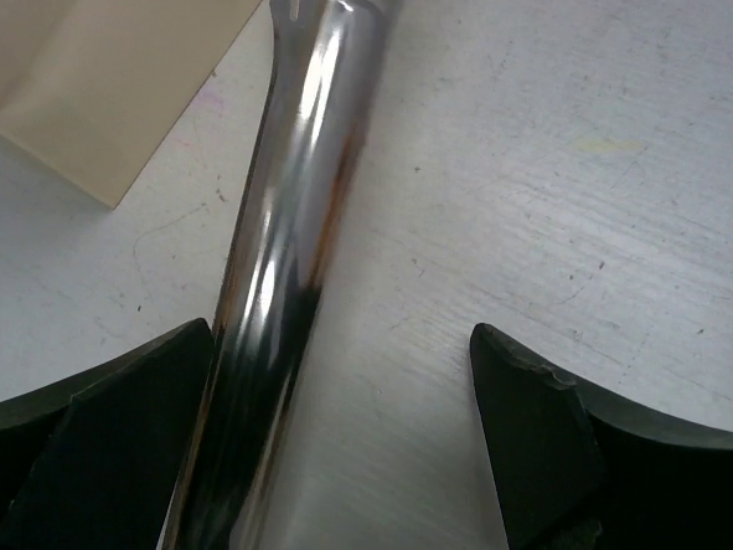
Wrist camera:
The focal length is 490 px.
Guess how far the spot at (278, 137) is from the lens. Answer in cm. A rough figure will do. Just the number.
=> 17
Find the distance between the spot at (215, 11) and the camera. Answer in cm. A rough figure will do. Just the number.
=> 20
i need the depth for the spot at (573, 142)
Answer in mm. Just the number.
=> 175
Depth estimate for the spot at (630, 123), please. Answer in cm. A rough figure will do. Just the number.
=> 17
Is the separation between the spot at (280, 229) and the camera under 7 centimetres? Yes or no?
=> No.
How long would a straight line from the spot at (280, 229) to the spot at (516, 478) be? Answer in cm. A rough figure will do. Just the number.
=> 10
